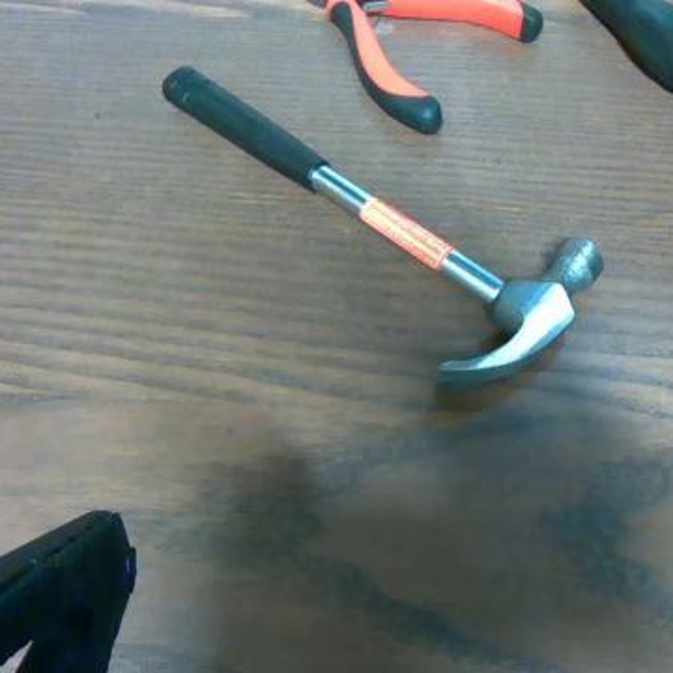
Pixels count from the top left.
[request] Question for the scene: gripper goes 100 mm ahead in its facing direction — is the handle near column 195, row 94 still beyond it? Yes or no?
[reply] yes
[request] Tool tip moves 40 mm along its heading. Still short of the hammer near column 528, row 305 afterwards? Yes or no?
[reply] yes
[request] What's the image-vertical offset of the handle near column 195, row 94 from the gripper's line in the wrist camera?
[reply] In the eye-in-hand camera, the up/down gap between the gripper's aim and the handle near column 195, row 94 is 54 mm up.
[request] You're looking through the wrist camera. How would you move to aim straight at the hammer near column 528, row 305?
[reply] The in-plane displacement between the gripper axis and the hammer near column 528, row 305 amounts to 31 mm right and 1 mm up.
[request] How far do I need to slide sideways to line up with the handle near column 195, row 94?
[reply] Relative to the jaws, the side-to-side position of the handle near column 195, row 94 is 89 mm left.
